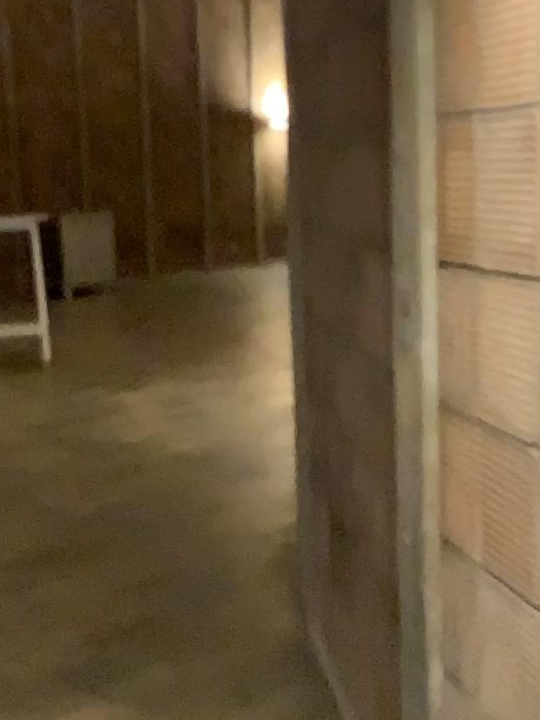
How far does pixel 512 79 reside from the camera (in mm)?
2185

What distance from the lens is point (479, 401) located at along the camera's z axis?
2410 mm

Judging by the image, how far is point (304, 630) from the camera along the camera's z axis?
446 centimetres

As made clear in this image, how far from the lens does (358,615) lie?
11.4ft

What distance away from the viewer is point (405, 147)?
8.72ft

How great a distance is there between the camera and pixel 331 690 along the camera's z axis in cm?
405
